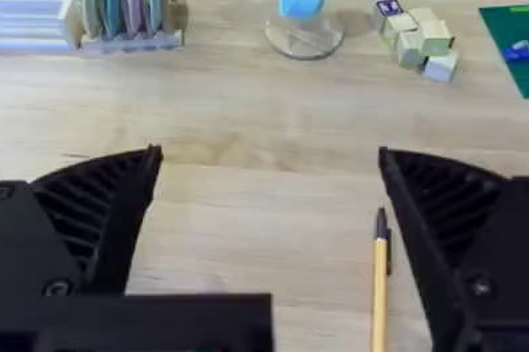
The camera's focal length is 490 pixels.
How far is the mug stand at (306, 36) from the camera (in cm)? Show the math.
Physical size ≈ 9.7 cm
Opposite edges: (269, 40), (343, 34)
Size in pixels = √((343 − 269)² + (40 − 34)²) = 74 px
Depth = focal length × physical size ÷ size in pixels = 490 × 9.7 ÷ 74 = 64.2 cm
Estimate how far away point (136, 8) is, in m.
0.575
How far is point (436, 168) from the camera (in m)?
0.160
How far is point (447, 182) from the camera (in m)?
0.154
